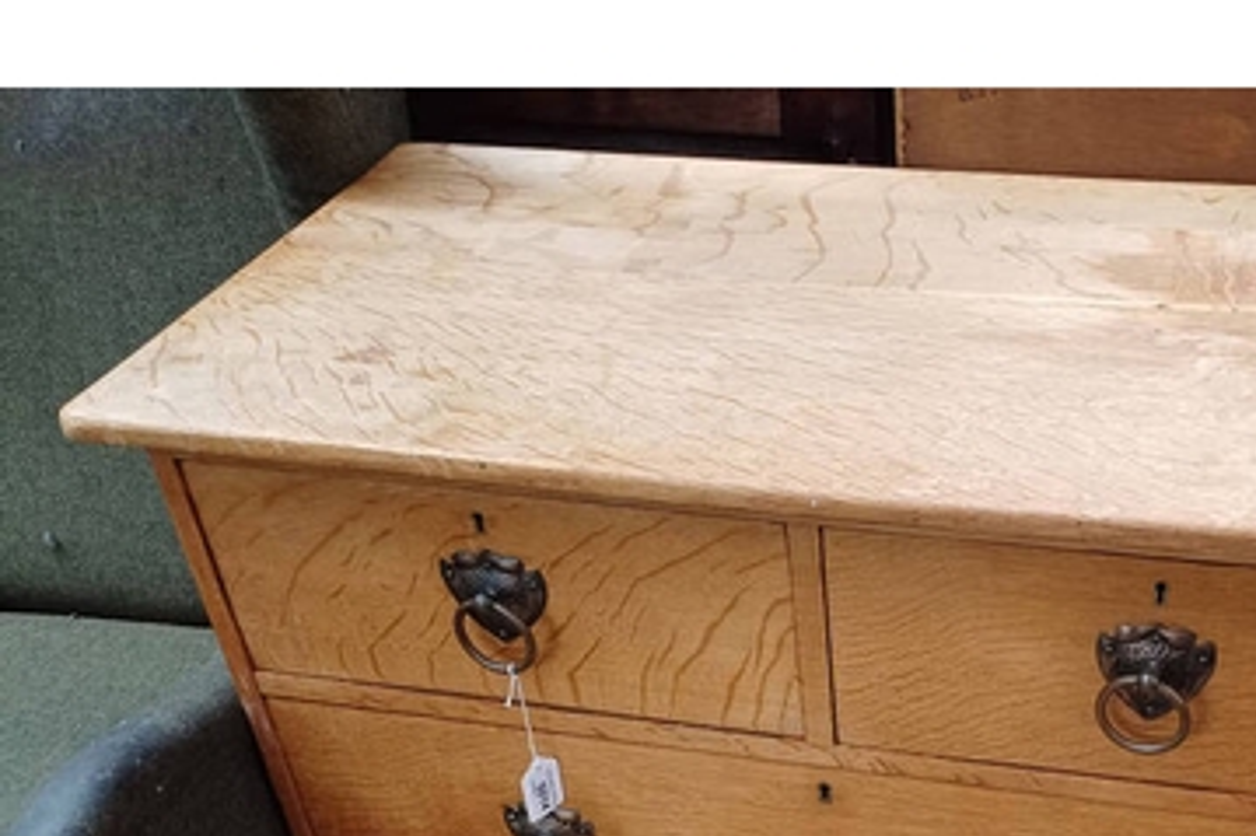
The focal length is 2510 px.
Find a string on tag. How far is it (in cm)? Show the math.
Pixel: (537, 764)
Edges: (516, 673), (547, 813)
Size in pixels = sqrt((547 - 516)^2 + (813 - 673)^2) = 143 px
Physical size ≈ 10.3 cm
Depth = focal length * physical size / size in pixels = 2510 * 10.3 / 143 = 180.8 cm
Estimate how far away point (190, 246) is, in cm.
201.2
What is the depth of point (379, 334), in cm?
175.3
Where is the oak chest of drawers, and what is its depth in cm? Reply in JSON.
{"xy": [918, 652], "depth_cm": 166.9}
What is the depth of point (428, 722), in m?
1.817
